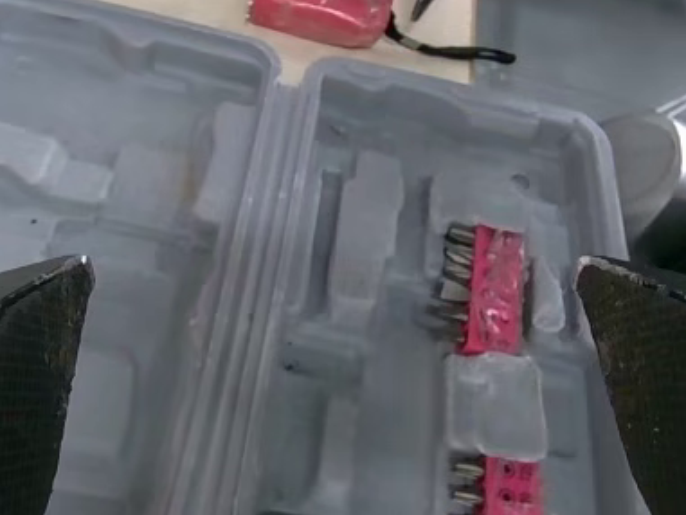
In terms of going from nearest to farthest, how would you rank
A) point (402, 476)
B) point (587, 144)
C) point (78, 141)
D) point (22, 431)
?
1. point (22, 431)
2. point (402, 476)
3. point (78, 141)
4. point (587, 144)

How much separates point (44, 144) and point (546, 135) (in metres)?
0.186

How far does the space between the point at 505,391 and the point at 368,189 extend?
8.0cm

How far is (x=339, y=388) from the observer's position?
0.215 meters

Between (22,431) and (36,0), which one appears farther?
(36,0)

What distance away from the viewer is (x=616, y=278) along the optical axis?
98 millimetres

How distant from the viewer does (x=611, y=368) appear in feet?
0.325

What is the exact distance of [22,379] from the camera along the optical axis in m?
0.073

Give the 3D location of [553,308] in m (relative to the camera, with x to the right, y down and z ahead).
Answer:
(0.068, 0.016, 0.239)

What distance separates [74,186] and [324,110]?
95 millimetres

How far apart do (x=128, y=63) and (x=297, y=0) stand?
7.8 centimetres

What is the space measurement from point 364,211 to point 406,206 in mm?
20

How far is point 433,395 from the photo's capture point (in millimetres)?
221

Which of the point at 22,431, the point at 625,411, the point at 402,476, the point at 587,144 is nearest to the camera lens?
the point at 22,431

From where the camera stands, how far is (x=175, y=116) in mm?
256

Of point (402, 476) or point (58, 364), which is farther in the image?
point (402, 476)

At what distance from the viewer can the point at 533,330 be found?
0.785 feet

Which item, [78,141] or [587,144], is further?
[587,144]

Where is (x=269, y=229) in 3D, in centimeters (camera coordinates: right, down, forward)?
(-2.4, -0.9, 22.5)

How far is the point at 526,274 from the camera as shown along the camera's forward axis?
24.5 cm

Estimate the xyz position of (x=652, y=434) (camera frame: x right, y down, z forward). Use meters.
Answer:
(0.036, 0.021, 0.088)

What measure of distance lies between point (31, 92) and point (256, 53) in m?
0.085

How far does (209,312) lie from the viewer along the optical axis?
21.2cm
